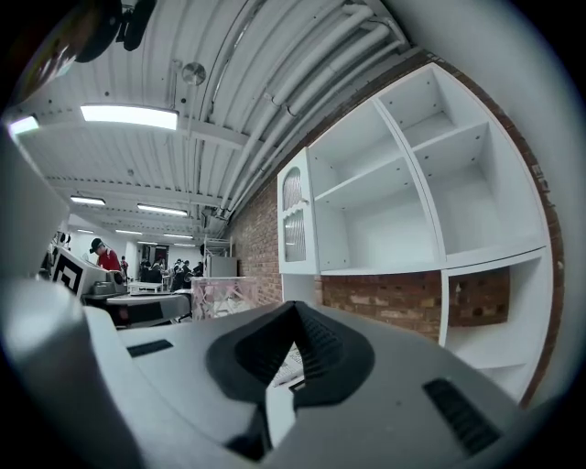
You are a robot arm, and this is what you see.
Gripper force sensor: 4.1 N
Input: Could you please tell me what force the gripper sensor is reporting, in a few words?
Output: 4.1 N
Input: Can you tell if the spot at x=352, y=114 is closer to the camera than the spot at x=203, y=219?
Output: Yes
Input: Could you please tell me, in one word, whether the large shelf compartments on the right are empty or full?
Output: Empty
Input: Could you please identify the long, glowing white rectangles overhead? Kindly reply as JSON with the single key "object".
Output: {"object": "ceiling lights"}
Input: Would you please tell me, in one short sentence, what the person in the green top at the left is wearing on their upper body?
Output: The person at the left is wearing a red top, not a green one.
Input: What depth does the camera see the spot at x=347, y=137 at?
Output: Approx. 59 cm
Input: ok so the spot at x=237, y=239 and the spot at x=399, y=261, which one is further away from the camera in this shot
Output: The spot at x=237, y=239
Input: What's the camera depth reading for the spot at x=219, y=296?
Output: Approx. 17 cm
